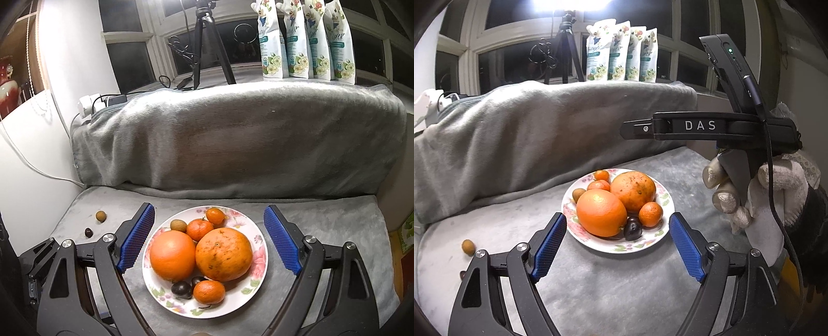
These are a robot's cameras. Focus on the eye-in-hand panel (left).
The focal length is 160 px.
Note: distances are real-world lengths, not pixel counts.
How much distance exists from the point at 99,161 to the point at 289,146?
44.4cm

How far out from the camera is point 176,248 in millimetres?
175

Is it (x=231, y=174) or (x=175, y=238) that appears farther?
(x=231, y=174)

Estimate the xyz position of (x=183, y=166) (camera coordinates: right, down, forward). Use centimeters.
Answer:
(-4.2, 0.6, 27.7)

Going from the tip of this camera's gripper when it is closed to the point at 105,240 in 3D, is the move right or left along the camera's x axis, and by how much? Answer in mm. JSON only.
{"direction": "left", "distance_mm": 57}

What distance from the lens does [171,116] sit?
0.227 m

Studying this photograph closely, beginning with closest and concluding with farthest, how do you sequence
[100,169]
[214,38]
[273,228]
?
[273,228] → [214,38] → [100,169]

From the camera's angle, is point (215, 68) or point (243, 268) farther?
point (215, 68)

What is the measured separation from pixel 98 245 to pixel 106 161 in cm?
35.2

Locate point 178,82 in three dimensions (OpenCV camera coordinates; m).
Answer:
(-0.192, -0.515, 0.907)

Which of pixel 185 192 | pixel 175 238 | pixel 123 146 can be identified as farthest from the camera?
pixel 185 192

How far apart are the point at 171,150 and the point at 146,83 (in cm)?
82.6

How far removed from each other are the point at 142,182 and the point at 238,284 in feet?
1.039

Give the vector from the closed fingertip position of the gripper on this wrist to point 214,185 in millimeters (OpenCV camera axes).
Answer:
(11, 8, 175)

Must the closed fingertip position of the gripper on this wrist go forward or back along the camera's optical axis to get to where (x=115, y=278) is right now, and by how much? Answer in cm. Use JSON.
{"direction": "back", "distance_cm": 8.5}

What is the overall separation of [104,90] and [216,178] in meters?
0.594

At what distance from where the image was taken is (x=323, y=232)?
0.184 metres

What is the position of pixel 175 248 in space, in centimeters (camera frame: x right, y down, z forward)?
(-4.0, 10.5, 17.4)

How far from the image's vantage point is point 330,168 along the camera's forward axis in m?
0.199

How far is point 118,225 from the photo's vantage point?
0.963ft

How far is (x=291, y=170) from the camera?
22.8 centimetres

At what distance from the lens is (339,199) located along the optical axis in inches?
8.54

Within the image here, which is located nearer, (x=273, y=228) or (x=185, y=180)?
(x=273, y=228)

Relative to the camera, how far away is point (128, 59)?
2.211ft

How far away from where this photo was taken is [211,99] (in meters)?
0.207

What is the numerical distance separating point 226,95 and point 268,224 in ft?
0.544

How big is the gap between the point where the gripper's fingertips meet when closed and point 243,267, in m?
0.092
